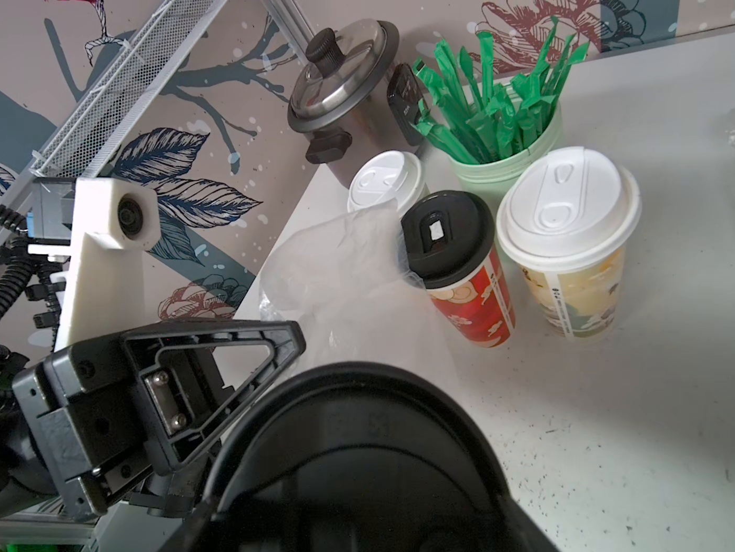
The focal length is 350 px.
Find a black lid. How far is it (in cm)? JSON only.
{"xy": [450, 222], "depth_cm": 29.3}
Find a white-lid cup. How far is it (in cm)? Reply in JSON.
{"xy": [386, 183], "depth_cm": 36.0}
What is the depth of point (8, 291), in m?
0.172
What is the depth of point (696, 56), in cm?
43.4
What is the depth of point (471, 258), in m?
0.279
